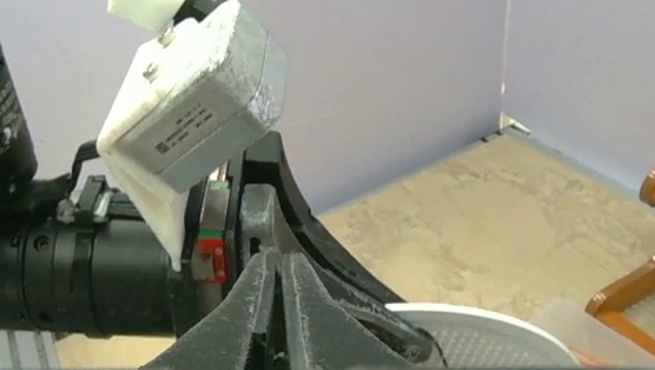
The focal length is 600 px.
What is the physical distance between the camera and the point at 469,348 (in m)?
0.269

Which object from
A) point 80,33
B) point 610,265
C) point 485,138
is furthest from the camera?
point 485,138

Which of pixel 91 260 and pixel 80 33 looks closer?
pixel 91 260

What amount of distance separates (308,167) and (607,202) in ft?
1.269

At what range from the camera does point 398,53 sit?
0.828 metres

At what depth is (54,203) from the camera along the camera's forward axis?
0.707ft

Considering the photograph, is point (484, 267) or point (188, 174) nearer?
point (188, 174)

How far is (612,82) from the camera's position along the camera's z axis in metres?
0.784

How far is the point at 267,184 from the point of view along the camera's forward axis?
201 mm

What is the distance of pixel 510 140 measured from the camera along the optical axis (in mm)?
923

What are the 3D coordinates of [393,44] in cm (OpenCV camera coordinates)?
(8.6, -18.7, 81.6)

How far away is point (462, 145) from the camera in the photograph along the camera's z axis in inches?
38.66

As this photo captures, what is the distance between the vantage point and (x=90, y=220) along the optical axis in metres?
0.211

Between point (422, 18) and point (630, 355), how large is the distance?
1.596 ft

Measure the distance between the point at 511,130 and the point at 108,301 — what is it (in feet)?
2.787

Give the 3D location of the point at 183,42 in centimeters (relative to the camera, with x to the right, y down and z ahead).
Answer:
(-3.9, -3.8, 15.8)

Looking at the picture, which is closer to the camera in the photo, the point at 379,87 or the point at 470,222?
the point at 470,222

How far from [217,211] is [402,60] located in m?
0.686

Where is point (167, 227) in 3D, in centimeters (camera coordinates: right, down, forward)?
(-4.8, 1.3, 17.5)

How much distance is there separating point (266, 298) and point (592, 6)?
774mm

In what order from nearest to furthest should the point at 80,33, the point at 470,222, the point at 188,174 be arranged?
the point at 188,174
the point at 80,33
the point at 470,222

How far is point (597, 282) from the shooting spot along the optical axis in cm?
67.8

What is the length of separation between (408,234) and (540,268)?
16.2 centimetres
